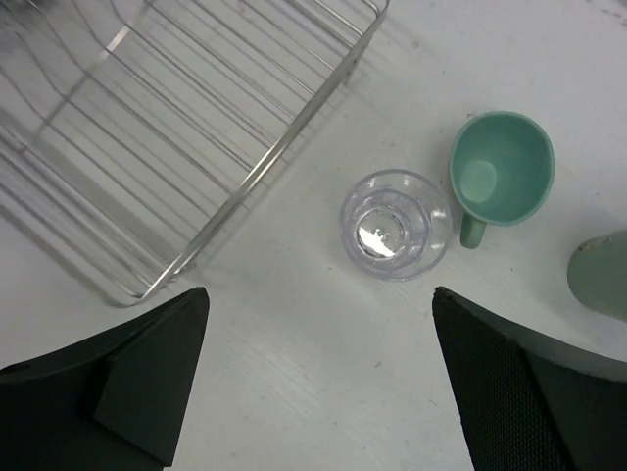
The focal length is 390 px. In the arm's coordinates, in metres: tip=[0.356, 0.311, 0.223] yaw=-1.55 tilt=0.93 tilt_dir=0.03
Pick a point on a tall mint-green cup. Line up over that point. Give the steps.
Tall mint-green cup: at (502, 166)
Spot straight below the gripper: (321, 272)
Offset right in the image ≈ 0.167 m
Offset up in the image ≈ 0.100 m
Image right, in the arm's axes = (cos(yaw), sin(yaw)) = (cos(-1.55), sin(-1.55)) = (0.021, -1.000)
Image up, in the arm's axes = (-sin(yaw), cos(yaw)) = (1.000, 0.021)
Move = offset right × image right + offset up × image up = 0.167 × (0.021, -1.000) + 0.100 × (1.000, 0.021) = (0.104, -0.165) m
New position = tip + move = (0.356, 0.311) + (0.104, -0.165) = (0.460, 0.146) m
Distance to move = √(0.104² + (-0.165)²) = 0.195 m
Lined up already (within 0.02 m)? 0.195 ≥ 0.02, so no
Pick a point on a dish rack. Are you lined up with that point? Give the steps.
Dish rack: at (151, 112)
Spot straight below the gripper: (321, 272)
Offset right in the image ≈ -0.171 m
Offset up in the image ≈ 0.157 m
Image right, in the arm's axes = (cos(yaw), sin(yaw)) = (cos(-1.55), sin(-1.55)) = (0.021, -1.000)
Image up, in the arm's axes = (-sin(yaw), cos(yaw)) = (1.000, 0.021)
Move = offset right × image right + offset up × image up = -0.171 × (0.021, -1.000) + 0.157 × (1.000, 0.021) = (0.153, 0.174) m
New position = tip + move = (0.356, 0.311) + (0.153, 0.174) = (0.509, 0.485) m
Distance to move = √(0.153² + 0.174²) = 0.232 m
Lined up (within 0.02 m)? 0.232 ≥ 0.02, so no
